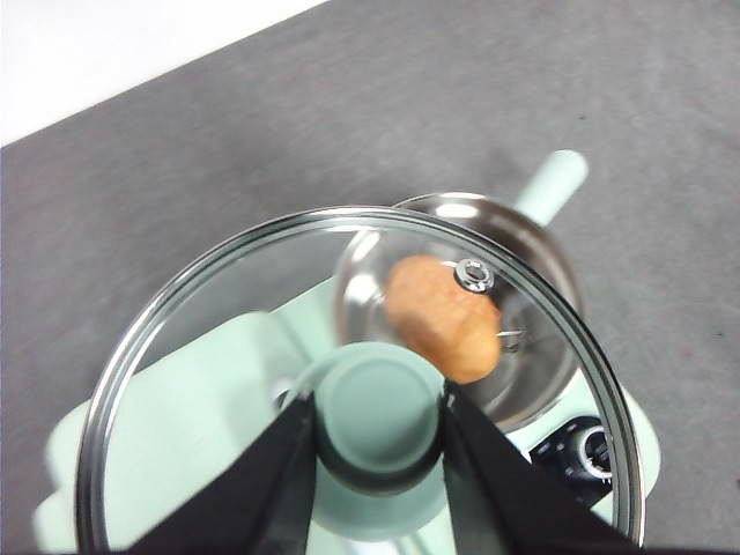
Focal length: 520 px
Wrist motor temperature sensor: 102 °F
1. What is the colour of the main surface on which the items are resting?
Dark grey
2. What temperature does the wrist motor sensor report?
The wrist motor sensor reports a temperature of 102 °F.
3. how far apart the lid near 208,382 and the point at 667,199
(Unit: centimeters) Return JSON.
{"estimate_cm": 45.7}
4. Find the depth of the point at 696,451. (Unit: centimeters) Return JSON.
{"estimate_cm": 42.6}
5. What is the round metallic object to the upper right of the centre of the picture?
It is a small metal pan with a pale green handle.
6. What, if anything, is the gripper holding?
A clear lid, by its knob
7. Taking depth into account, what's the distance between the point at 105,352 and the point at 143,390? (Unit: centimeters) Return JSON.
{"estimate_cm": 12.4}
